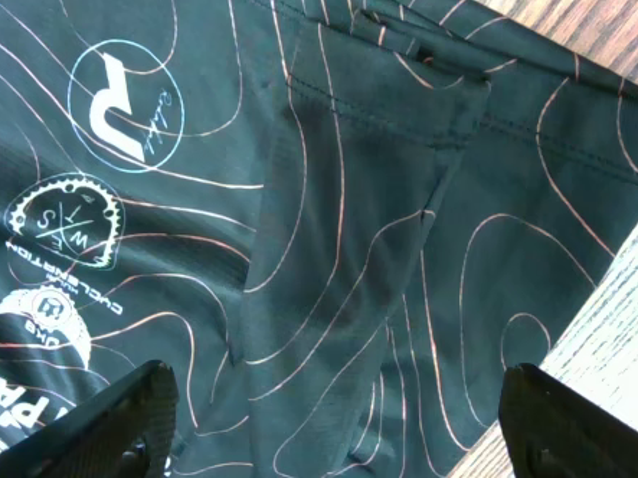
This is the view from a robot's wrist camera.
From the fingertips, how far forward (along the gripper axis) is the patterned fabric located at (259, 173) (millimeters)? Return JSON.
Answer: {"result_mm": 79}
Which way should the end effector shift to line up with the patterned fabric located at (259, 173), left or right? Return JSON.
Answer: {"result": "left"}
